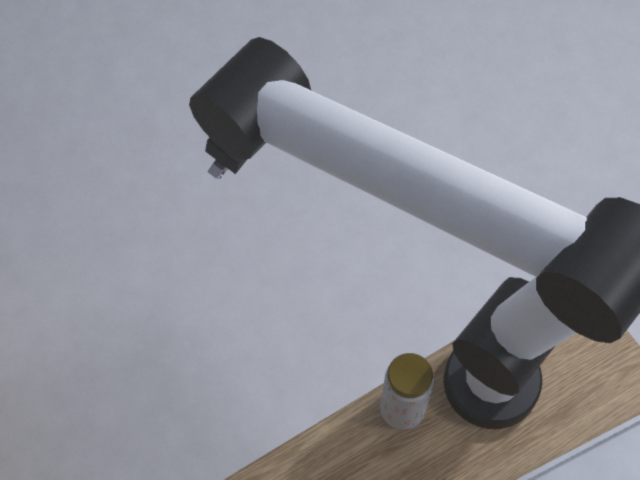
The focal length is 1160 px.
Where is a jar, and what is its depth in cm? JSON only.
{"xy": [406, 391], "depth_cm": 156.4}
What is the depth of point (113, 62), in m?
2.912
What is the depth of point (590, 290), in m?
1.194
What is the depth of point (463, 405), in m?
1.677
